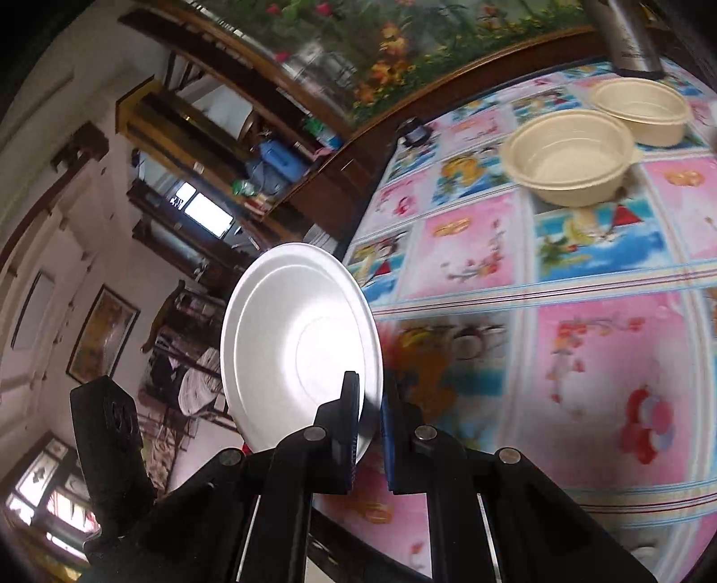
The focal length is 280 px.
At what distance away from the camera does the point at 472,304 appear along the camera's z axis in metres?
0.227

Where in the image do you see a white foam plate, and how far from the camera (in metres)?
[296, 341], 0.191 metres

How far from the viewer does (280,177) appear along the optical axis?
163.5cm

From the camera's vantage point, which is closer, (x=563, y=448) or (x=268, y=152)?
(x=563, y=448)

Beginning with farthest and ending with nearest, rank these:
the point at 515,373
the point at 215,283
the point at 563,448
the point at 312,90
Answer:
the point at 215,283 > the point at 312,90 > the point at 515,373 > the point at 563,448

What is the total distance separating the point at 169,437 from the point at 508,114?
4.764 m

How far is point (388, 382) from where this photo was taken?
0.110 meters

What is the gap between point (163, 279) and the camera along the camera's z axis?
408.2 centimetres

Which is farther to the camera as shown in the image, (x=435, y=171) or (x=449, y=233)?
(x=435, y=171)

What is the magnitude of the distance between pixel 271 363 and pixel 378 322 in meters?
0.142

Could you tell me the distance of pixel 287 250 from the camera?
0.156 metres

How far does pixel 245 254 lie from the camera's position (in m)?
3.662

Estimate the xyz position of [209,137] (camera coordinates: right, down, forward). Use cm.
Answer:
(-126.2, -137.6, 164.9)

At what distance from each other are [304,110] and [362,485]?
1.780 m

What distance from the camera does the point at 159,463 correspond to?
9.242 ft

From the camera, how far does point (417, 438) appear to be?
7.6 cm

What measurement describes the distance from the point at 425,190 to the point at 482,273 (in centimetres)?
21.5

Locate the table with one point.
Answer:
(605, 359)

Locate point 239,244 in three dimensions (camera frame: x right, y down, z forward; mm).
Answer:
(-2005, -1016, 3967)
